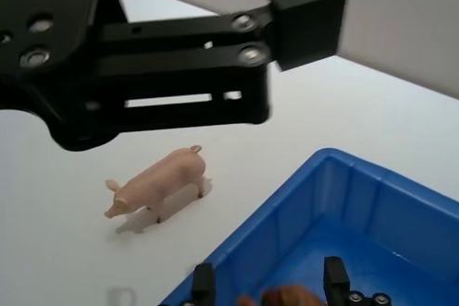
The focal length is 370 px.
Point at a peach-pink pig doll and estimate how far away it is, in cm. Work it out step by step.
Location: (158, 187)
Edges: (104, 214), (205, 169)
Size in pixels = sqrt((205 - 104)**2 + (214 - 169)**2) = 111 px
Real size ~ 9.2 cm
Depth = focal length * real size / size in pixels = 370 * 9.2 / 111 = 30.7 cm
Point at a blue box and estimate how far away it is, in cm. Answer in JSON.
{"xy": [407, 228], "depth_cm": 26.2}
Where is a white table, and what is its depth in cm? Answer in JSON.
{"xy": [56, 265], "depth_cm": 30.3}
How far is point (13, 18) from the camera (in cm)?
7.8
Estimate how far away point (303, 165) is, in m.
0.267
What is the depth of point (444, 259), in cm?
25.6
